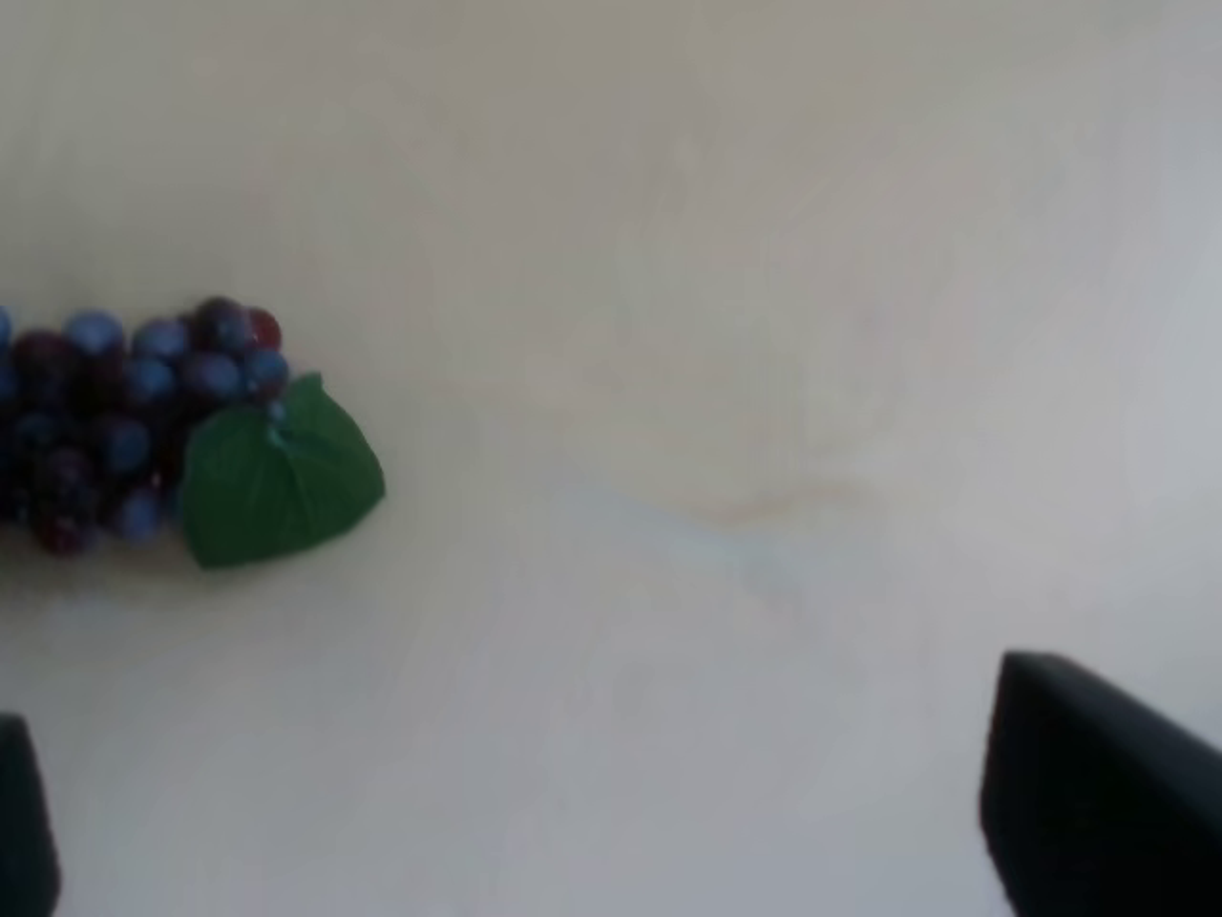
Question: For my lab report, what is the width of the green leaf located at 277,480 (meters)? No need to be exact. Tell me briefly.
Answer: Probably around 0.06 metres.

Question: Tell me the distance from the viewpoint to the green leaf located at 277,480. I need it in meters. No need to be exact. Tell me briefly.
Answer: Looks like 0.36 metres.

